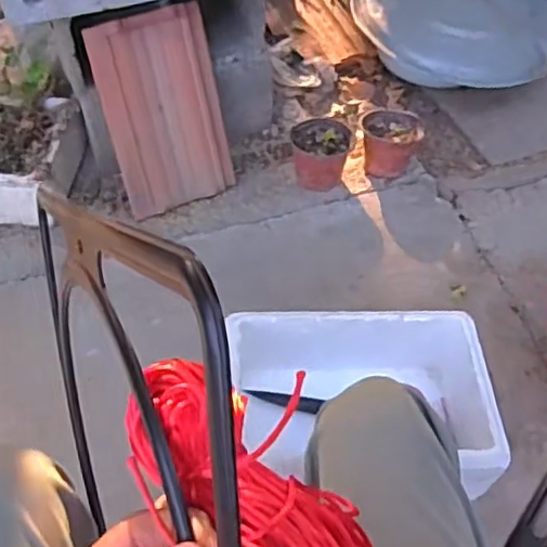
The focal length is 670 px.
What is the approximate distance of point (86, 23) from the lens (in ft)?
3.479

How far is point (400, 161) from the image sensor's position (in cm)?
129.5

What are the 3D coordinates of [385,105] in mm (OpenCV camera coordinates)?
(250, -381, 1516)

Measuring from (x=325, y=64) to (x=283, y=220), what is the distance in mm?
537

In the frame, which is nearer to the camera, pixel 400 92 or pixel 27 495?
pixel 27 495

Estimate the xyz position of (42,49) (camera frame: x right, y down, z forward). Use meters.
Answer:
(-0.489, -0.475, 1.385)

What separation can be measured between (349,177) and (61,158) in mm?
551

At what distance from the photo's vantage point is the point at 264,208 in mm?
1247

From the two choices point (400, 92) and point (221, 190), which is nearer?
point (221, 190)

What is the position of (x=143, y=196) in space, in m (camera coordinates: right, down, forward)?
(-0.238, -0.141, 1.204)

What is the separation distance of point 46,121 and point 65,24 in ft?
0.695

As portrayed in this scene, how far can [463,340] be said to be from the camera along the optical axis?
0.908 metres

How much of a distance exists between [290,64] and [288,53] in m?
0.030

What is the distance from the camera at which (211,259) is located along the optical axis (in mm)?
1158

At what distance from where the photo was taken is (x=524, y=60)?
1.383 meters

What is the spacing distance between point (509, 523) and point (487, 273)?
0.423 metres

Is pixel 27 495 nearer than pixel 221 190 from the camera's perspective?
Yes

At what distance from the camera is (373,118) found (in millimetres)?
1352

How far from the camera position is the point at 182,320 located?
1.102 metres

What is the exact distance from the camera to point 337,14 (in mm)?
1678

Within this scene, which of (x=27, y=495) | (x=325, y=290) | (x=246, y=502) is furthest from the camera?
(x=325, y=290)

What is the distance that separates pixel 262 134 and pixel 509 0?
1.965 feet

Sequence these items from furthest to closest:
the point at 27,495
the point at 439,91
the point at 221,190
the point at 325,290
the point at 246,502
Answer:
the point at 439,91 > the point at 221,190 > the point at 325,290 > the point at 27,495 > the point at 246,502
